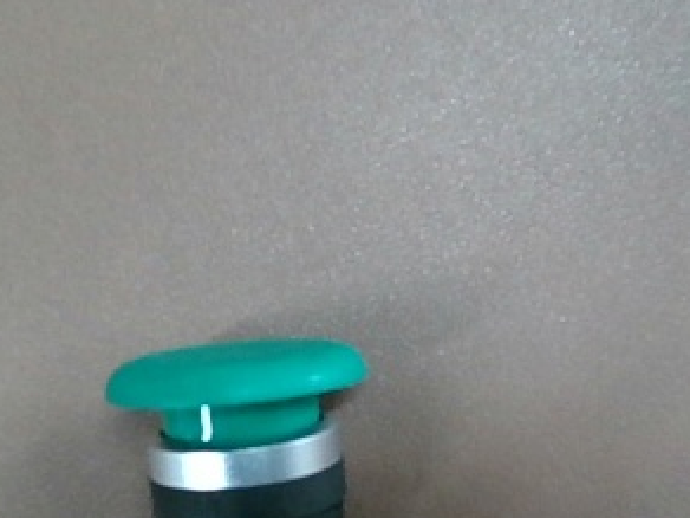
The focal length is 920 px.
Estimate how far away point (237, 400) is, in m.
0.130
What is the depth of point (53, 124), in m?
0.152
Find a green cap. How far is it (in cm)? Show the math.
Location: (244, 393)
Edge pixels: (125, 408), (362, 379)
Span in pixels = sqrt((362 - 125)**2 + (408 - 379)**2) = 239 px
True span ~ 3.5 cm
Distance = focal length * true span / span in pixels = 920 * 3.5 / 239 = 13.5 cm
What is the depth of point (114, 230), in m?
0.154
